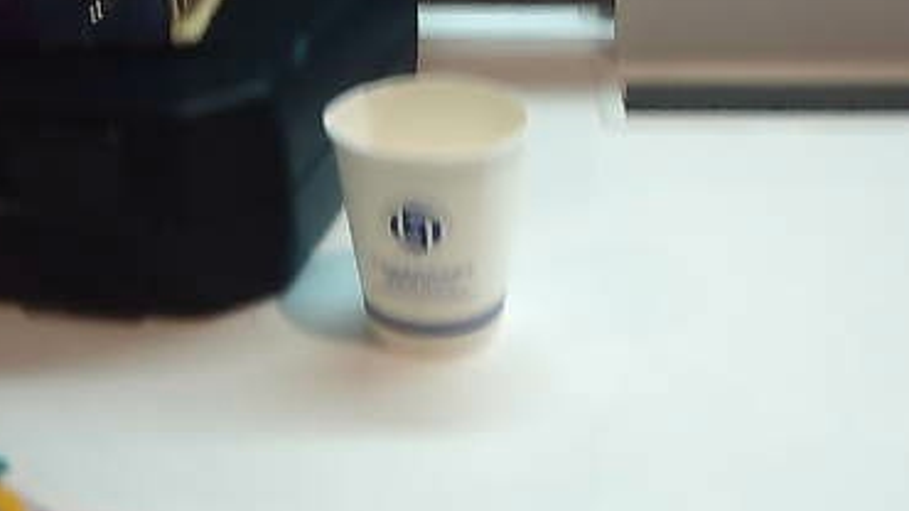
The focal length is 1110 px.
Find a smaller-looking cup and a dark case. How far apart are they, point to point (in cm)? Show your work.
Smaller-looking cup: at (428, 207), depth ~ 37.5 cm
Dark case: at (45, 156), depth ~ 40.5 cm
Offset in the image plane ~ 14.3 cm
Depth offset = 40.5 - 37.5 = 3.0 cm
Total distance = sqrt(offset in the image plane**2 + depth offset**2) = sqrt(14.3**2 + 3.0**2) = 14.6 cm
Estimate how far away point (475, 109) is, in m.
0.416
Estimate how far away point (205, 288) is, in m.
0.430
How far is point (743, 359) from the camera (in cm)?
41.4
